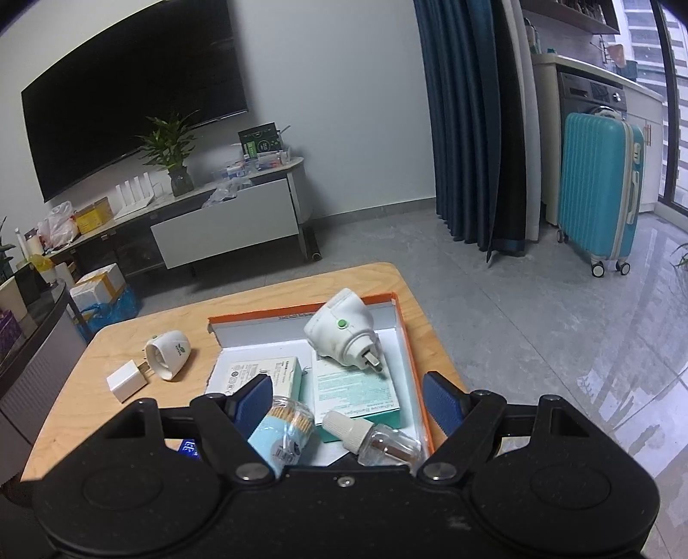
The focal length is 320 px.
Give me the range from the camera to the spot at (277, 132). [metres] Round it. Answer in a sentence. From where the picture was taken, the spot at (277, 132) is about 1.3 m away.
In this picture, how far from the camera is the spot at (427, 336)? [metres] Round it. Answer in a sentence. The z-distance from the camera to the spot at (427, 336) is 0.4 m.
Any idea how far the spot at (285, 130) is from the spot at (591, 394)? [metres] Round it. Answer in a sentence. The distance from the spot at (285, 130) to the spot at (591, 394) is 1.6 m.
the depth at the spot at (293, 78)? [metres] Round it. Answer in a sentence. The camera's distance to the spot at (293, 78) comes out to 1.3 m.
Which of the spot at (393, 68) and the spot at (591, 394) is the camera farther from? Answer in a sentence. Of the pair the spot at (393, 68) and the spot at (591, 394), the one farther out is the spot at (393, 68).
what depth is the spot at (87, 262) at
[metres] Round it. Answer in a sentence. From the viewpoint of this photo, the spot at (87, 262) is 1.2 m away.
I need the actual distance from the spot at (87, 262) to the spot at (293, 78), not the on-screen one. [metres] Round it. Answer in a sentence. Between the spot at (87, 262) and the spot at (293, 78), the distance is 1.4 m.
How far does the camera sit from the spot at (285, 130)? [metres] Round it. Answer in a sentence. The spot at (285, 130) lies at roughly 1.4 m from the camera.
